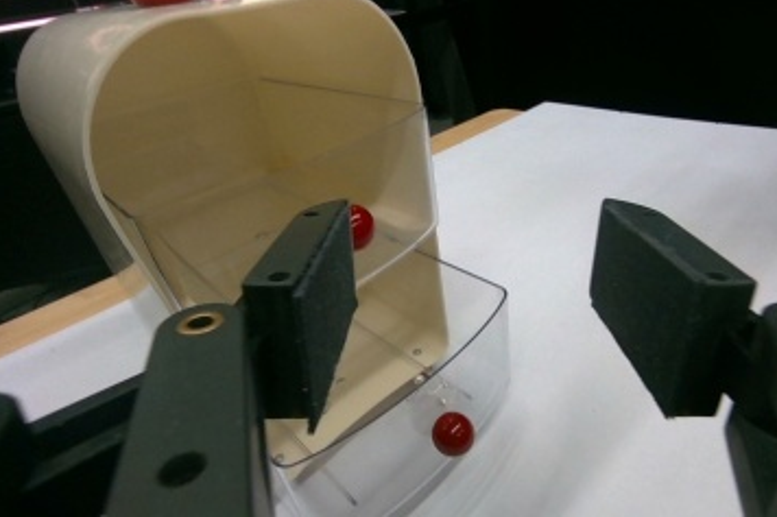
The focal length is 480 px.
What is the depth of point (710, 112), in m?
1.039
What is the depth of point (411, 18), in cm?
145.0
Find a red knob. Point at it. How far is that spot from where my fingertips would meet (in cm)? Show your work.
Where the fingertips would meet: at (482, 263), depth ≈ 11.2 cm
Red knob: at (452, 433), depth ≈ 18.8 cm
Forward = object depth - fingertip depth = 18.8 - 11.2 = 7.6 cm
Right of the fingertips ≈ -0.5 cm
Down from the fingertips ≈ 6.9 cm
Distance = √(forward² + right² + down²) = √(7.6² + (-0.5)² + 6.9²) = 10.3 cm
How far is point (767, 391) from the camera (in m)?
0.068
